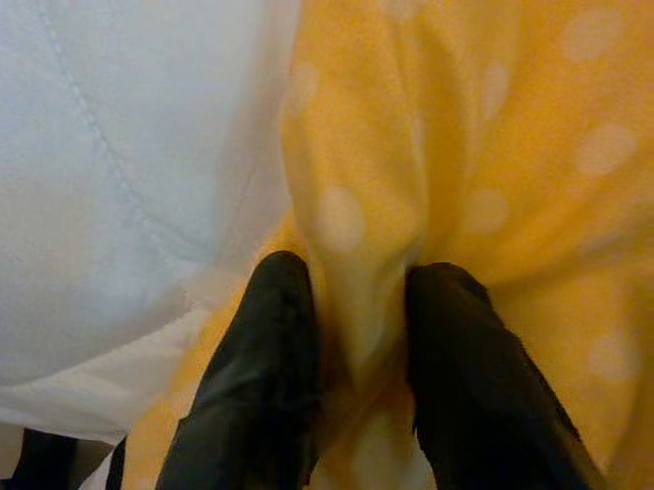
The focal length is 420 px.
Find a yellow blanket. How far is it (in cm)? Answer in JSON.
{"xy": [471, 133], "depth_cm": 7.7}
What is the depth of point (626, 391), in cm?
9.0
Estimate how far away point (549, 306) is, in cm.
9.1
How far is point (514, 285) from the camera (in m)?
0.091
